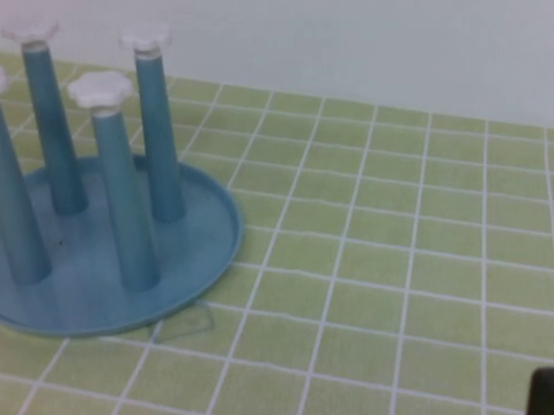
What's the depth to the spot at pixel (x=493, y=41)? Roughly 55.2 centimeters.
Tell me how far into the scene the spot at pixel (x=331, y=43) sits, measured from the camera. Roughly 58.8 centimeters from the viewpoint.
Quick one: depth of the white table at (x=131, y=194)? I can't see the white table here.
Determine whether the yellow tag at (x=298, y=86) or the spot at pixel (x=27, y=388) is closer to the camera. I don't see a yellow tag.
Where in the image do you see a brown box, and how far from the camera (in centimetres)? No brown box in view, so I can't say.
